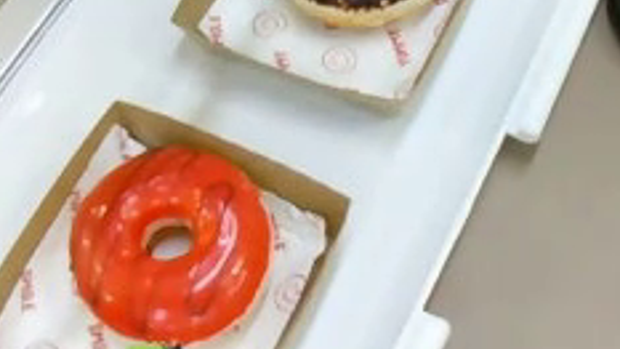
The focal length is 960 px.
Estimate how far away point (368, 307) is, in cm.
42.6
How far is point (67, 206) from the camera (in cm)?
43.9
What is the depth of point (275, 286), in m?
0.429
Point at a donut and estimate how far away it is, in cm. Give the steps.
Location: (187, 299)
Edge pixels: (73, 246), (270, 246)
Apparent size = 270 - 73 = 197 px
True size ≈ 8.9 cm
Depth = focal length * true size / apparent size = 960 * 8.9 / 197 = 43.4 cm
